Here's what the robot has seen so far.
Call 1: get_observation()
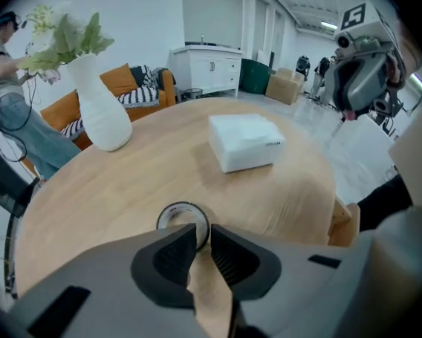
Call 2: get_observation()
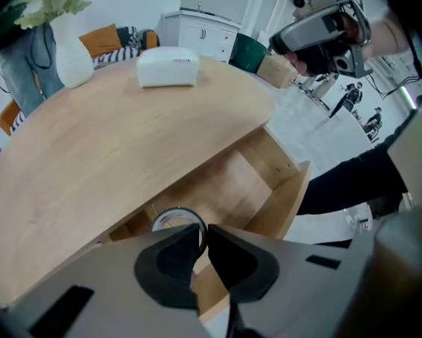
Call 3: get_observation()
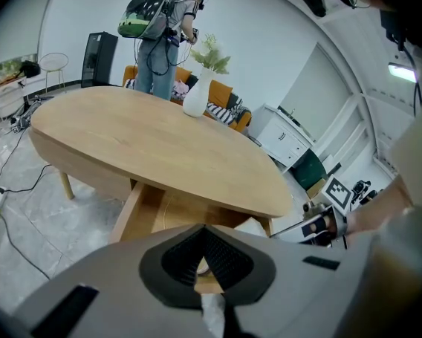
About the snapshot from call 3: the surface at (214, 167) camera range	26.6 cm
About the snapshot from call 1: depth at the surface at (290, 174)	17.2 cm
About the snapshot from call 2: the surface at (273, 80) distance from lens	174.5 cm
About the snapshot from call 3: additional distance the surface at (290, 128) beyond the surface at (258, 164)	108.3 cm
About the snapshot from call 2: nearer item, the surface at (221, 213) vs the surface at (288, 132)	The surface at (221, 213)
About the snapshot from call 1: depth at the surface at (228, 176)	16.5 cm
